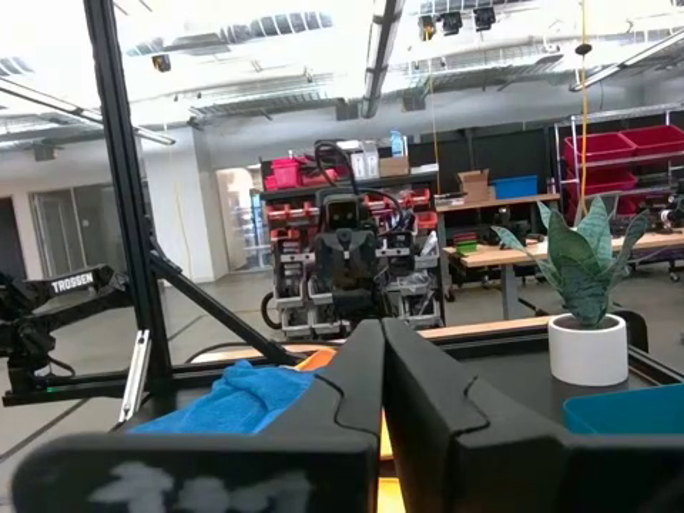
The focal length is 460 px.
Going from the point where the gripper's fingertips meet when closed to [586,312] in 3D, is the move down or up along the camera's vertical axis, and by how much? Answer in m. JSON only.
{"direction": "down", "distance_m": 0.053}

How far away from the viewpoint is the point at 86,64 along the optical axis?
3.688 metres

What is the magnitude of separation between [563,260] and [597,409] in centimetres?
20.2

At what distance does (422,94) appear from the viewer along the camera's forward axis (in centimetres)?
474.5

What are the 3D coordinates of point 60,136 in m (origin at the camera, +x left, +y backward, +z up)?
(2.863, -4.607, 1.224)

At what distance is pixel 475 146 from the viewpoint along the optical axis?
13.227 feet

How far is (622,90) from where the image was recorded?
186.75 inches

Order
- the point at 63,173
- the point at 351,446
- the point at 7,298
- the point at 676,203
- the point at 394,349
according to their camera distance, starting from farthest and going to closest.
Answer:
the point at 63,173 → the point at 676,203 → the point at 7,298 → the point at 394,349 → the point at 351,446

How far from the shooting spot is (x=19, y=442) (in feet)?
7.883

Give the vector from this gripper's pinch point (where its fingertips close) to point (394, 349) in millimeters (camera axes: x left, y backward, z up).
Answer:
(-1, 22, 1)

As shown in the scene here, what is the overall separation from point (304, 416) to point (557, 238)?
1.842ft

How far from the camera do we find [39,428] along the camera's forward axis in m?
2.561

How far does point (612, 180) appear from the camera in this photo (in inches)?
144.90

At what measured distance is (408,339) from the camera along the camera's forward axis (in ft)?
0.301

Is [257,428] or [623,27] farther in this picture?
[623,27]

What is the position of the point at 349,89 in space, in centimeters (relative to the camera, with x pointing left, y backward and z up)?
(-7.3, -445.3, 161.5)

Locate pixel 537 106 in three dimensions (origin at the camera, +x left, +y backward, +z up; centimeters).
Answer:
(-195.8, -463.5, 150.4)

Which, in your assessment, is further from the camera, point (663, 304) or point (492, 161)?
point (492, 161)

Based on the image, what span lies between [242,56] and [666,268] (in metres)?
4.407

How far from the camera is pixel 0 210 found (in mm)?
4623

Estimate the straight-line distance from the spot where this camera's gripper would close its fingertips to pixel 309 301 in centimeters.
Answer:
217.5

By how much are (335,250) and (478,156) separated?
3749 mm

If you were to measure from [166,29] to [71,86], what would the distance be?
126.8cm

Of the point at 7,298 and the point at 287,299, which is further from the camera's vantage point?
the point at 287,299

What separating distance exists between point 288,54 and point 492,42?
177.0cm

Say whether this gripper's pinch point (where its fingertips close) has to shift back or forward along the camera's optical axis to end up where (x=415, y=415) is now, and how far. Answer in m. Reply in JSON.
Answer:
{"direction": "back", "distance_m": 0.034}

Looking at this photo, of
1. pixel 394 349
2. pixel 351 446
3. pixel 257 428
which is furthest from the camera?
pixel 257 428
